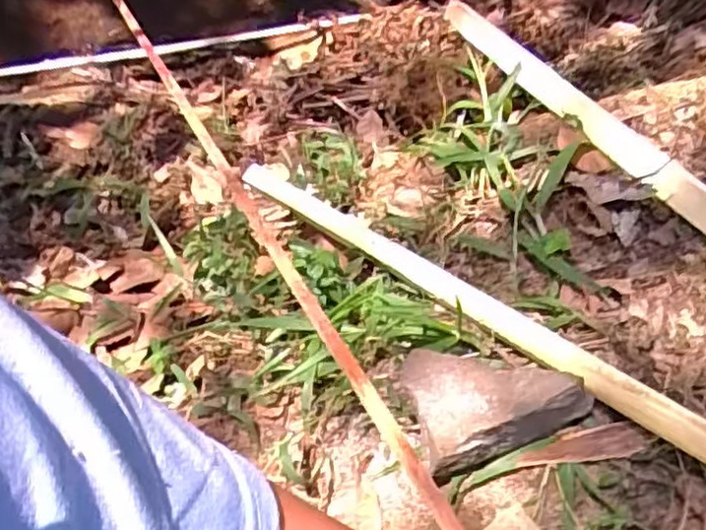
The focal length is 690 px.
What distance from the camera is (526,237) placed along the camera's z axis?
2.604ft

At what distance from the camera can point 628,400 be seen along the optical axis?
0.636 m

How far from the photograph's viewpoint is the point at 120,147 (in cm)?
144.1

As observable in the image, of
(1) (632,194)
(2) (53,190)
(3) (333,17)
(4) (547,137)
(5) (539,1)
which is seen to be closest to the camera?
(1) (632,194)

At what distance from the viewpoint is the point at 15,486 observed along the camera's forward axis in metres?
0.215

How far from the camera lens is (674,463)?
0.641 meters

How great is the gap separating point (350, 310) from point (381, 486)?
0.217m

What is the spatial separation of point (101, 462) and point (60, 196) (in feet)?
3.902

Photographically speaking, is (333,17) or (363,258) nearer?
(363,258)

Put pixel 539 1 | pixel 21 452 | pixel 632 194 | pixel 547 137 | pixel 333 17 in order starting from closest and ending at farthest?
pixel 21 452, pixel 632 194, pixel 547 137, pixel 539 1, pixel 333 17

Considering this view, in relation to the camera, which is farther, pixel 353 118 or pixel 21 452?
pixel 353 118

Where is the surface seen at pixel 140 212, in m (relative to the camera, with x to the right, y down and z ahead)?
(-0.398, -0.095, 1.312)

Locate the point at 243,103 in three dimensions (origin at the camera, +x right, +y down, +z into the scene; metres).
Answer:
(-0.236, -0.344, 1.533)

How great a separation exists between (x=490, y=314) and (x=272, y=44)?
1.249m

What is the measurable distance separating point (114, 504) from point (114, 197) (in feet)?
3.884

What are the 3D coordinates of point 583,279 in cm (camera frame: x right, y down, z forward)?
(25.0, 1.7, 74.4)

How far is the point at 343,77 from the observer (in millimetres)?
1478

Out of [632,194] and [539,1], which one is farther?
[539,1]

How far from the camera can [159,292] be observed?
1116 mm

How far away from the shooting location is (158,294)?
1.113 meters

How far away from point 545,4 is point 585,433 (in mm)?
1181

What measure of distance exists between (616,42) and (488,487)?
977 millimetres

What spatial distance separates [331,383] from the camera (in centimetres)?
80.2
